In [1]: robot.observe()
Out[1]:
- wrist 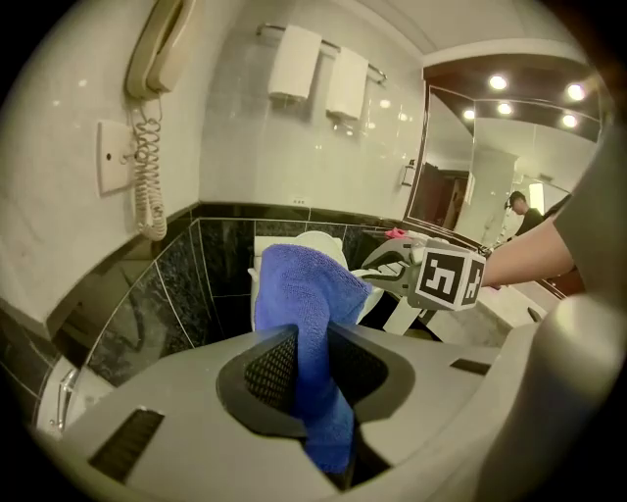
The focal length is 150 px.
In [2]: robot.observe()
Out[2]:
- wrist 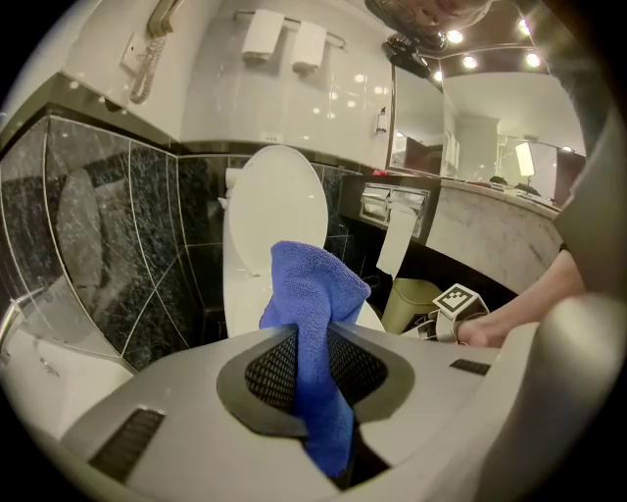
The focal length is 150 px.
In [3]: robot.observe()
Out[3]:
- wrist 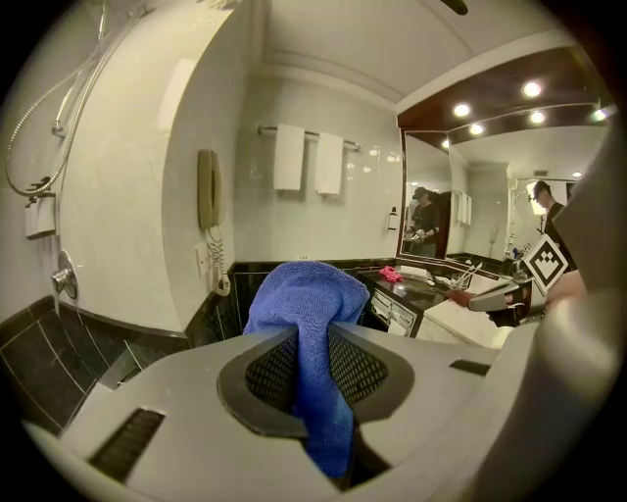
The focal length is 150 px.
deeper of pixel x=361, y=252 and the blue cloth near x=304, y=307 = pixel x=361, y=252
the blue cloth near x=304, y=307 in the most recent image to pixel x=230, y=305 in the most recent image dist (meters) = 0.74
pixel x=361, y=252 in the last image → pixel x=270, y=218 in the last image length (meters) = 0.65
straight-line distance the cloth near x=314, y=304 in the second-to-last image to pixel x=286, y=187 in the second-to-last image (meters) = 0.48
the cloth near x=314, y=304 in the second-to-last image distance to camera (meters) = 0.10
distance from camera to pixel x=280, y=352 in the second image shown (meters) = 0.07
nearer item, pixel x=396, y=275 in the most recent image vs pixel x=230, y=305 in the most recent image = pixel x=230, y=305 in the most recent image
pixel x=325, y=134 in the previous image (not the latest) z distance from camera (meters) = 0.65
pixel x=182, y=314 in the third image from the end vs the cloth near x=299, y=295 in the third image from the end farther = pixel x=182, y=314 in the third image from the end
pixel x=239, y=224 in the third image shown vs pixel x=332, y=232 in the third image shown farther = pixel x=332, y=232 in the third image shown
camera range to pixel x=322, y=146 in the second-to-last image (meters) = 0.68
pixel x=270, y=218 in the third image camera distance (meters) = 0.80
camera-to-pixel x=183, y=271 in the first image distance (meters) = 0.36
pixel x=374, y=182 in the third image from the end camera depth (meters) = 0.73
